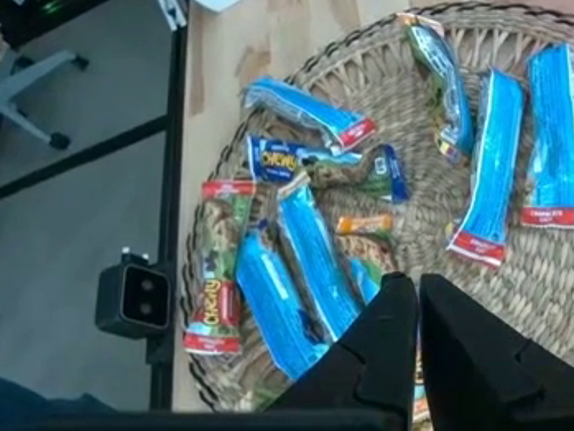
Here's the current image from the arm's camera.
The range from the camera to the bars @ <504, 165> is 31 cm.
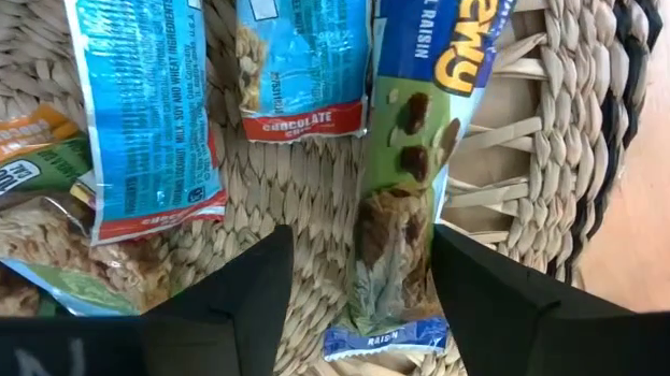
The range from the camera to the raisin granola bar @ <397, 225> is 9 cm.
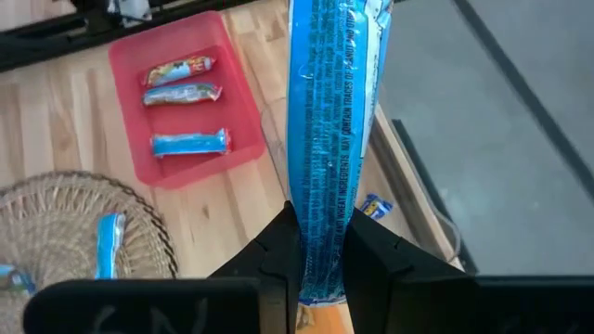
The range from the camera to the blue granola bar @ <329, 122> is 8 cm.
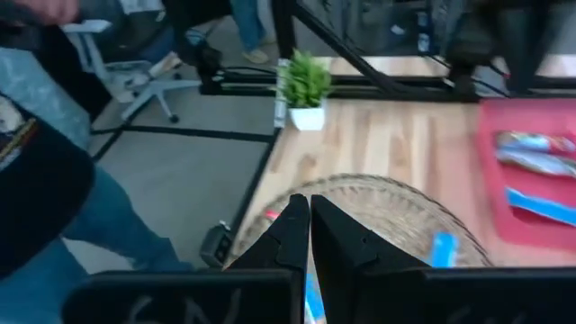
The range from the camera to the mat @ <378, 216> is 47 cm.
